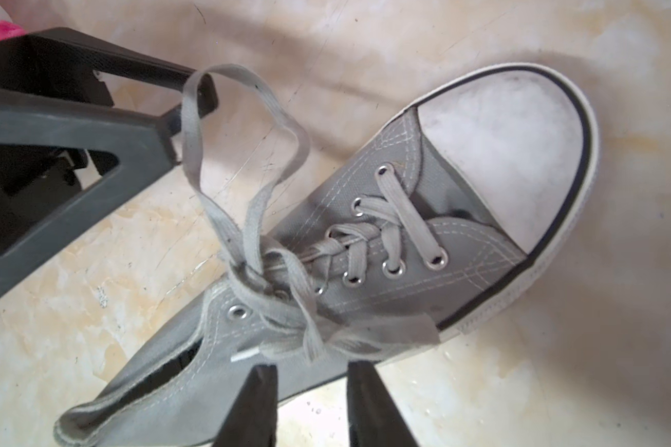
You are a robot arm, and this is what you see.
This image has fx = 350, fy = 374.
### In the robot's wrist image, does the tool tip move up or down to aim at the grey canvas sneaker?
Up

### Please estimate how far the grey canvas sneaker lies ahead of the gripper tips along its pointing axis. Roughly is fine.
Approx. 6 cm

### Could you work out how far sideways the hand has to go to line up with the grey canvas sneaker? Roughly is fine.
5 cm right

